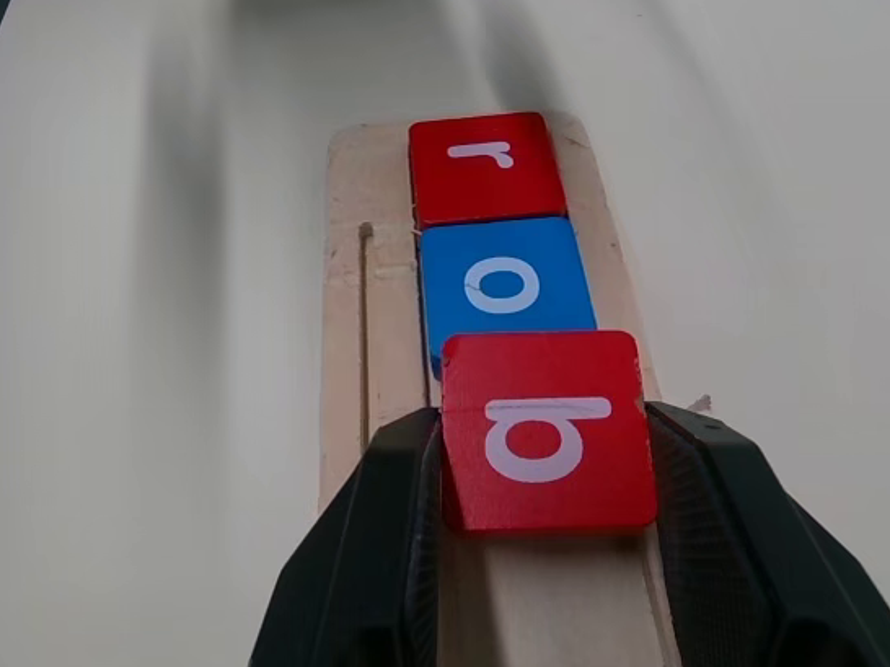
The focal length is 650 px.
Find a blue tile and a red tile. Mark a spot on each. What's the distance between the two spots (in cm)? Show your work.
Blue tile: pixel (509, 276), depth ≈ 11.8 cm
Red tile: pixel (545, 424), depth ≈ 9.4 cm
Offset in the image plane ≈ 2.5 cm
Depth offset = 11.8 - 9.4 = 2.4 cm
Total distance = sqrt(offset in the image plane^2 + depth offset^2) = sqrt(2.5^2 + 2.4^2) = 3.5 cm
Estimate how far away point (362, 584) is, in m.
0.062
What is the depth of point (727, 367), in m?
0.127
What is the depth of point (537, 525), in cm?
8.8
